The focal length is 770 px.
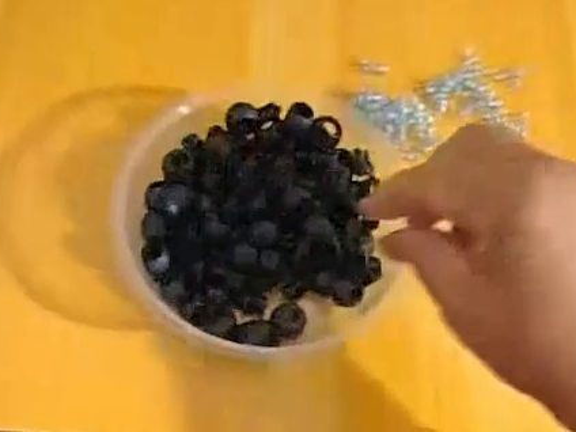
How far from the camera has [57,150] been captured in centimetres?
42.5

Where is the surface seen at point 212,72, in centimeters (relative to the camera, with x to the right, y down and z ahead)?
(-4.5, -8.5, 45.6)

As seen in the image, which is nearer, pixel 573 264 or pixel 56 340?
pixel 573 264

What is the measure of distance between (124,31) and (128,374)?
0.212 meters

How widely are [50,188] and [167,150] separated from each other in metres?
0.075

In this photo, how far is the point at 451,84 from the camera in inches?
18.47

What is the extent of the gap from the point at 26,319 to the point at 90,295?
0.109ft

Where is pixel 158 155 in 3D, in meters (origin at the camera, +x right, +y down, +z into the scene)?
(-0.065, -0.030, 0.386)

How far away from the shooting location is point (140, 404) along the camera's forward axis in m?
0.380

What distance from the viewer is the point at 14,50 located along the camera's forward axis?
0.451 metres

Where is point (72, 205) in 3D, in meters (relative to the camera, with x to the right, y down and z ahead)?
(-0.115, -0.005, 0.411)

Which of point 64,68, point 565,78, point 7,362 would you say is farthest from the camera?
point 565,78

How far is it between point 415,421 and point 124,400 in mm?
143

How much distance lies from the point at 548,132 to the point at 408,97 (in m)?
0.091

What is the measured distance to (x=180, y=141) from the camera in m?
0.391

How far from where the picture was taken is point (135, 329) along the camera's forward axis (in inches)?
15.45

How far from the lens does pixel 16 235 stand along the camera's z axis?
1.317 ft

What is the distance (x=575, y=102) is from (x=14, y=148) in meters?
0.340

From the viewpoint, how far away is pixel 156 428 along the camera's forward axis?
0.378 meters

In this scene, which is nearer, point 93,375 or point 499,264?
point 499,264

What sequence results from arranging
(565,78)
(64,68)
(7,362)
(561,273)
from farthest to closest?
(565,78)
(64,68)
(7,362)
(561,273)

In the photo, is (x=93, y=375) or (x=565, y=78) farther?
(x=565, y=78)

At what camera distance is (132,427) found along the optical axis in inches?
14.83
